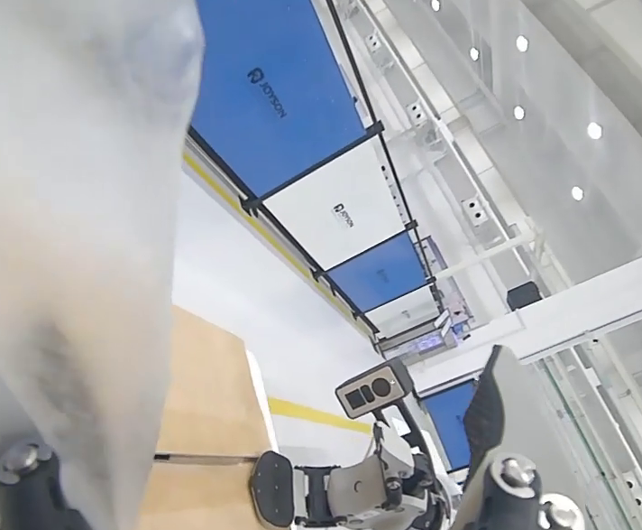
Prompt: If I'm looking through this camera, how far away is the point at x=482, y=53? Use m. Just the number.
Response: 9.65

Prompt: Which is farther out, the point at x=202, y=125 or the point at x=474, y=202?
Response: point at x=474, y=202

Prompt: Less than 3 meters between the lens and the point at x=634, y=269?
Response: Nope

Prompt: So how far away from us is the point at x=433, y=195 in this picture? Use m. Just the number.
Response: 8.20

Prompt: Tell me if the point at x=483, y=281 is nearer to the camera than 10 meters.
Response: Yep

